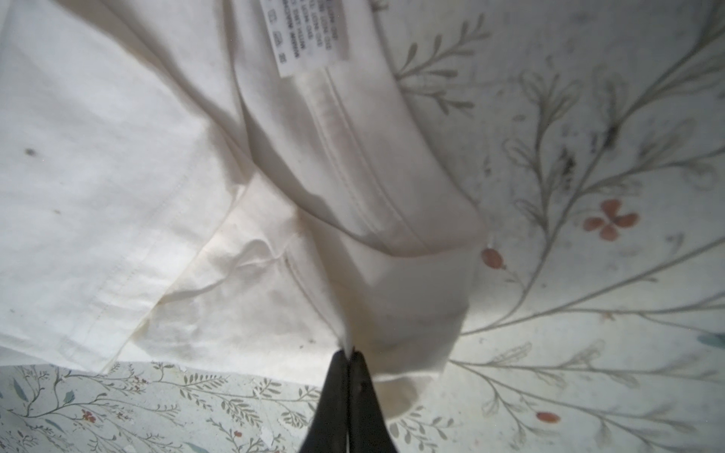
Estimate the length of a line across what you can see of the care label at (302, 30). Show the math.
Real size ≈ 2.1 cm
Opposite edges: (270, 39), (339, 21)
Size in pixels = sqrt((339 - 270)^2 + (39 - 21)^2) = 71 px
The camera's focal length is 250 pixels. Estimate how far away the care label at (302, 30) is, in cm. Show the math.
Distance from the camera = focal length * real size / size in pixels = 250 * 2.1 / 71 = 7.4 cm
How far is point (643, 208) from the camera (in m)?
0.072
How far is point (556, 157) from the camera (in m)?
0.074
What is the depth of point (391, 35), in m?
0.074
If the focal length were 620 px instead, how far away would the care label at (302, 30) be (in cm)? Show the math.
Distance from the camera = focal length * real size / size in pixels = 620 * 2.1 / 71 = 18.3 cm
